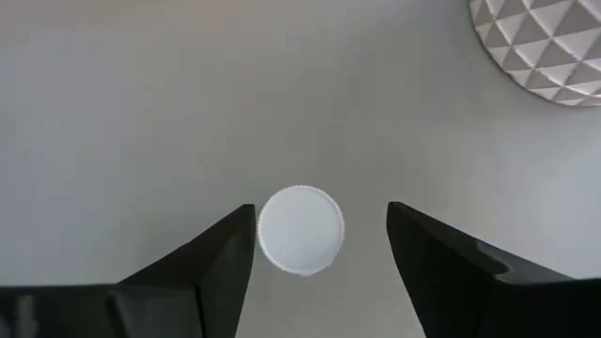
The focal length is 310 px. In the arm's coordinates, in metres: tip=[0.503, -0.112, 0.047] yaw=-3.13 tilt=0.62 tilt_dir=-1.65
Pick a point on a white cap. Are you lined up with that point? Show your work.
White cap: at (300, 230)
Where the gripper would land if lowered straight down: (328, 218)
Error right in the image ≈ -0.011 m
Error up in the image ≈ -0.006 m
Image right, in the arm's axes = (cos(yaw), sin(yaw)) = (cos(-3.13), sin(-3.13)) = (-1.000, -0.012)
Image up, in the arm's axes = (-sin(yaw), cos(yaw)) = (0.012, -1.000)
Move = error right × image right + error up × image up = -0.011 × (-1.000, -0.012) + (-0.006) × (0.012, -1.000) = (0.011, 0.006) m
Goal = tip + move = (0.503, -0.112) + (0.011, 0.006) = (0.514, -0.106) m
Distance to move = √(0.011² + 0.006²) = 0.013 m
Lined up (within 0.02 m)? 0.013 < 0.02, so yes
